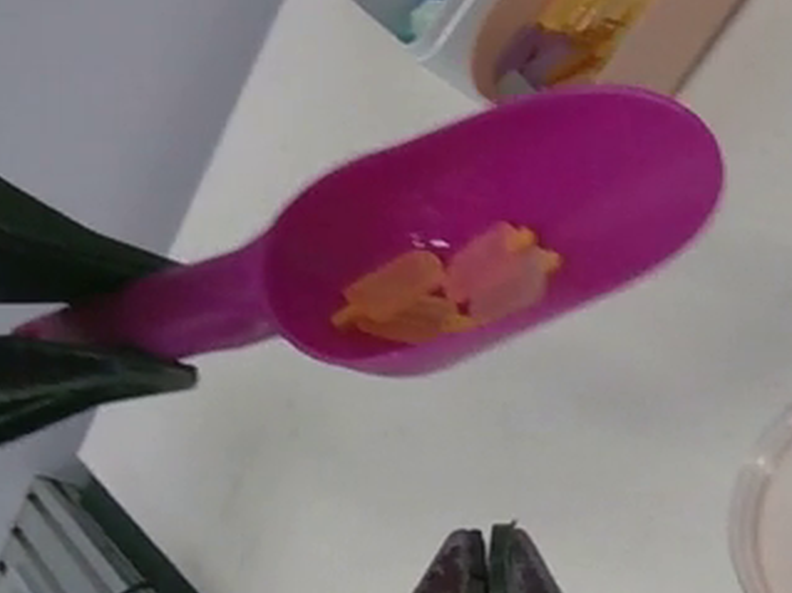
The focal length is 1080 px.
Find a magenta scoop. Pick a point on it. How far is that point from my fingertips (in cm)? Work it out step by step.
Where the fingertips would meet: at (488, 549), depth ≈ 14.9 cm
Magenta scoop: at (587, 164), depth ≈ 25.9 cm
Ahead = object depth - fingertip depth = 25.9 - 14.9 = 11.0 cm
Right of the fingertips ≈ 2.3 cm
Down from the fingertips ≈ -8.0 cm
Straight-line distance = √(ahead² + right² + down²) = √(11.0² + 2.3² + (-8.0)²) = 13.8 cm
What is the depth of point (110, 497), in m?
0.741
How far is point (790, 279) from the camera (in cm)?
40.7
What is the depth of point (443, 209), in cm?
28.8
